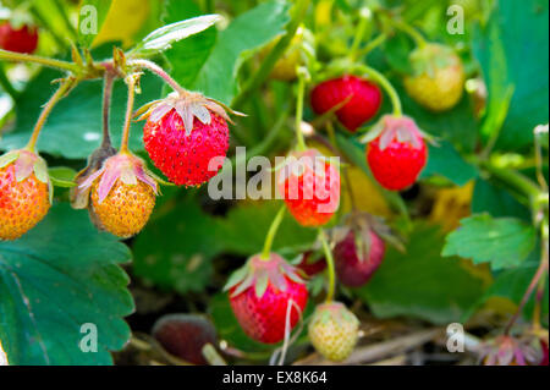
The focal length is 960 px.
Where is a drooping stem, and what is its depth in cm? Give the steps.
Position in the image: (300, 113)
Edges: (300, 73), (300, 149)
Span in pixels = 149 - 73 = 76 px
Real span ~ 2.0 cm
Depth = focal length * real span / span in pixels = 960 * 2.0 / 76 = 25.3 cm
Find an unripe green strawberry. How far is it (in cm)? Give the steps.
Position in the image: (435, 77)
Edges: (429, 44), (441, 110)
Span in pixels = sqrt((441 - 429)**2 + (110 - 44)**2) = 67 px
Real span ~ 2.1 cm
Depth = focal length * real span / span in pixels = 960 * 2.1 / 67 = 30.1 cm
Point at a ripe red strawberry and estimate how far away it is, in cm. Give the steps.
Position in the image: (186, 137)
Edges: (172, 94), (201, 183)
Span in pixels = sqrt((201 - 172)**2 + (183 - 94)**2) = 94 px
Real span ~ 2.1 cm
Depth = focal length * real span / span in pixels = 960 * 2.1 / 94 = 21.4 cm
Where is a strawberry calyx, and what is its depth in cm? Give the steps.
Position in the image: (186, 109)
Edges: (139, 109), (242, 114)
Span in pixels = sqrt((242 - 139)**2 + (114 - 109)**2) = 103 px
Real span ~ 2.3 cm
Depth = focal length * real span / span in pixels = 960 * 2.3 / 103 = 21.4 cm
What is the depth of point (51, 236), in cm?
26.6
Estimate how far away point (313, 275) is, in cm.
28.5
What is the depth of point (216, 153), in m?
0.220
